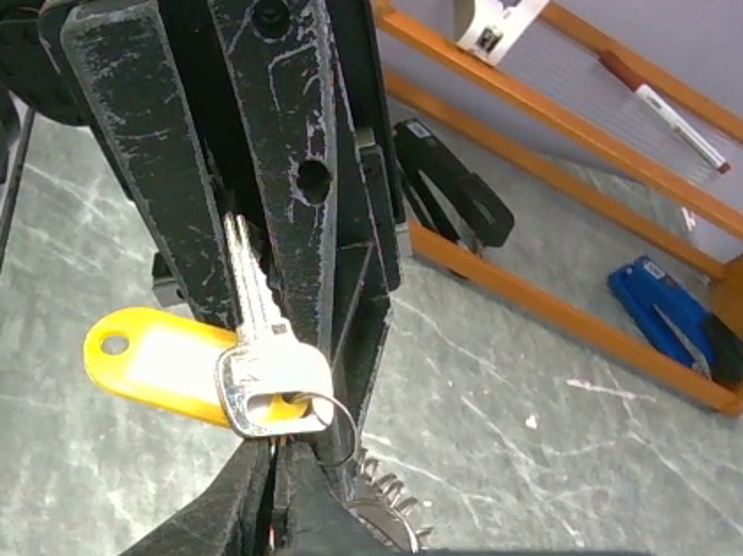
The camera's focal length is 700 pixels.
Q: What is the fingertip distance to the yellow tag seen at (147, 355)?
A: 3.6 centimeters
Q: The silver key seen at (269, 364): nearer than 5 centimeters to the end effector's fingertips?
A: Yes
